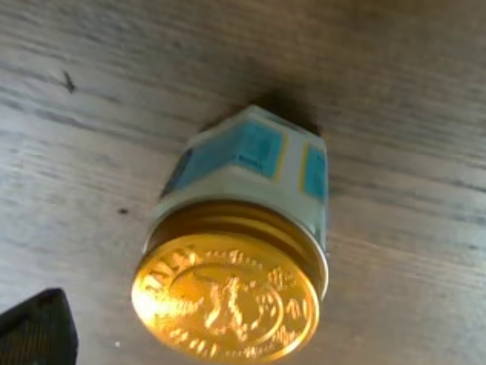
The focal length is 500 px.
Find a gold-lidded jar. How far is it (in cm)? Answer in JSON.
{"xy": [230, 281], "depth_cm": 9.7}
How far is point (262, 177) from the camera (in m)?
0.108
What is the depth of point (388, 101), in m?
0.134
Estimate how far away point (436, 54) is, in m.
0.127
